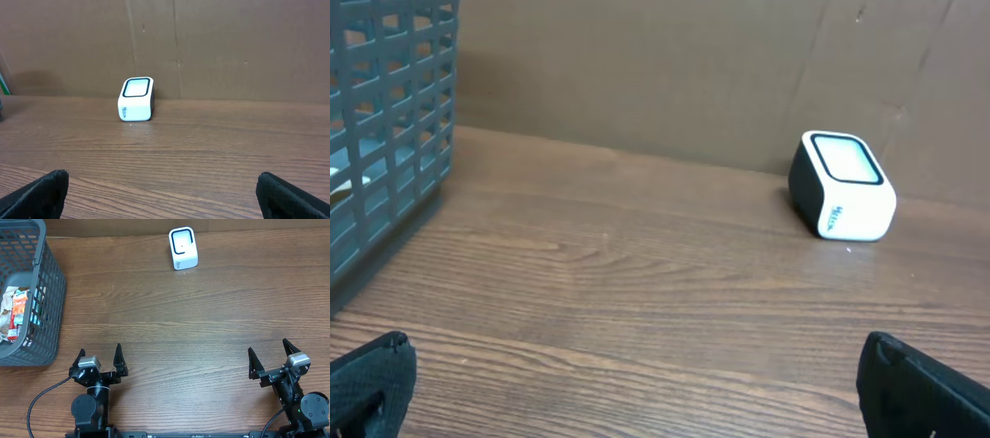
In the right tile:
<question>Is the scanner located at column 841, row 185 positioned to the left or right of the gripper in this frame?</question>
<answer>Right</answer>
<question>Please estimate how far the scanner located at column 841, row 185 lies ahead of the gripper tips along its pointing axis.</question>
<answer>Around 357mm</answer>
